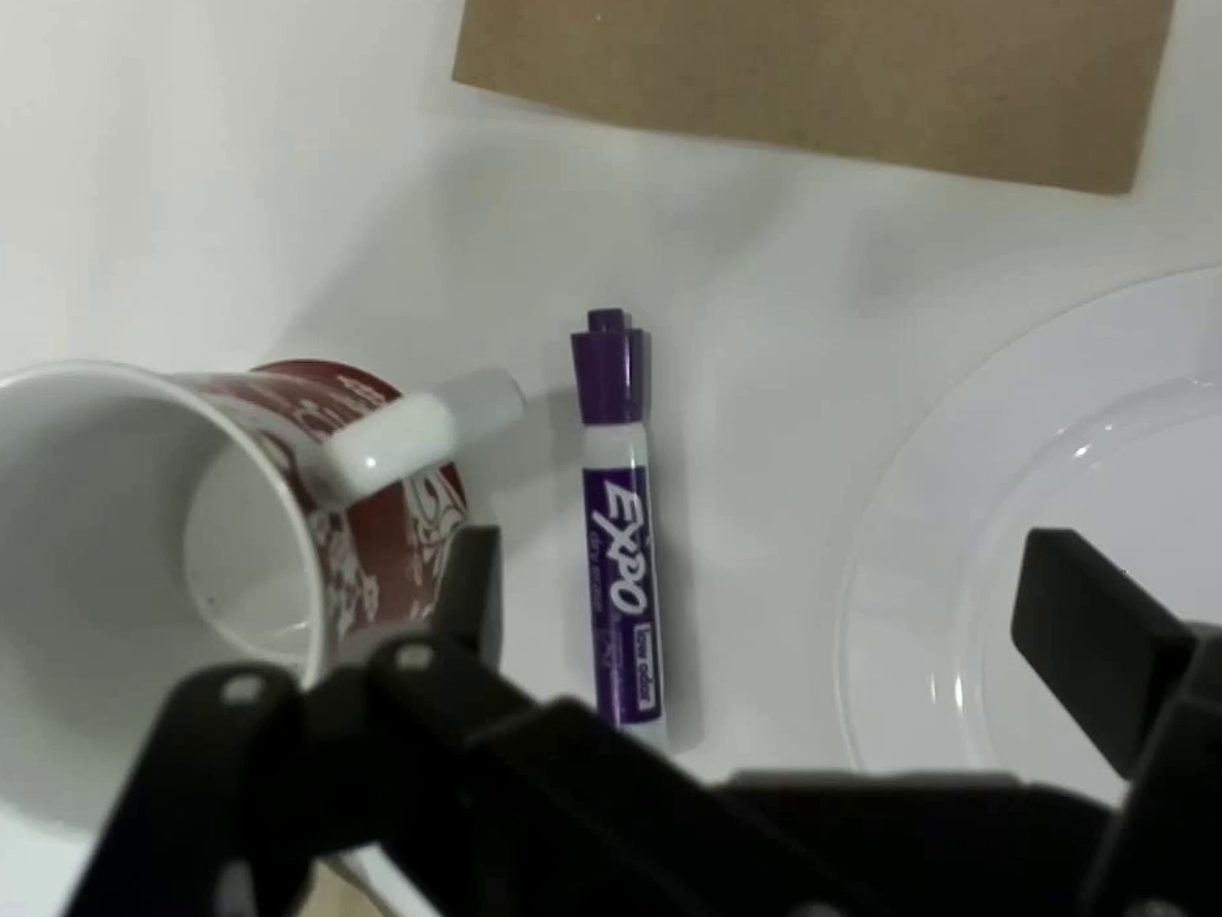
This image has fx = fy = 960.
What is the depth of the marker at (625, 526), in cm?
23.7
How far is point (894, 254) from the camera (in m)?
0.237
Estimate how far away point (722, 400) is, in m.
0.247
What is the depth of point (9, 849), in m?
0.300
